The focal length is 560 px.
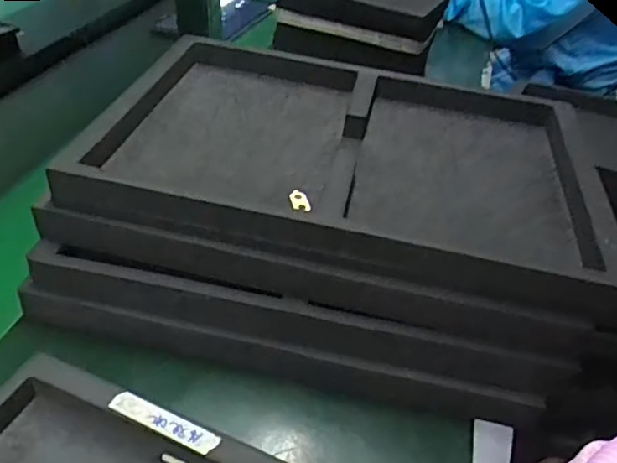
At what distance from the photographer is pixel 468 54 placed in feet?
3.446

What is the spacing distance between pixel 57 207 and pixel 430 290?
0.960 ft

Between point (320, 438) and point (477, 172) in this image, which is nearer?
point (320, 438)

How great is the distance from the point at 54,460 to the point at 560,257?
1.264ft

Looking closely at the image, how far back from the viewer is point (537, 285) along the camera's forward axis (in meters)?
0.392

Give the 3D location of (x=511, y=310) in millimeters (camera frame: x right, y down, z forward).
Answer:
(148, 58, 407)

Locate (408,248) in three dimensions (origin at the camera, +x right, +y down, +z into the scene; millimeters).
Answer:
(71, 12, 398)

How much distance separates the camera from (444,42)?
1064 mm

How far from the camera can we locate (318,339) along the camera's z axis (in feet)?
1.472

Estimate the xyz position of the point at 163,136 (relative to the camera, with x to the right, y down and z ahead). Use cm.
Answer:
(-13.3, -8.7, 51.2)

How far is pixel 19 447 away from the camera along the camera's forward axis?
14.95 inches

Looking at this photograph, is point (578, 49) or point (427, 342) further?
point (578, 49)

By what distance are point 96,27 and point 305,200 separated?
734 millimetres

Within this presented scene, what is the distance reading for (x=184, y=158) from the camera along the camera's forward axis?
49.0cm

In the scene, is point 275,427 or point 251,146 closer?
point 275,427

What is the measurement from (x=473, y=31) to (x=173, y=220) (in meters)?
0.814

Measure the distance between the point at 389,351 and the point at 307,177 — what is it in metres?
0.159

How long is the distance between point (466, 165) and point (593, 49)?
0.637 m

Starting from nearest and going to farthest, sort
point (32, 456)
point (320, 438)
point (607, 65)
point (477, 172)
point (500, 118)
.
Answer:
1. point (32, 456)
2. point (320, 438)
3. point (477, 172)
4. point (500, 118)
5. point (607, 65)

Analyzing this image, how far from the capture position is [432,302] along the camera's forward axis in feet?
1.368

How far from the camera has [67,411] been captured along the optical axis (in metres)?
0.404

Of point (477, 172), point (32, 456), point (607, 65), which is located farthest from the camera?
point (607, 65)

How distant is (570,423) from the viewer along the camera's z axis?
0.808 meters
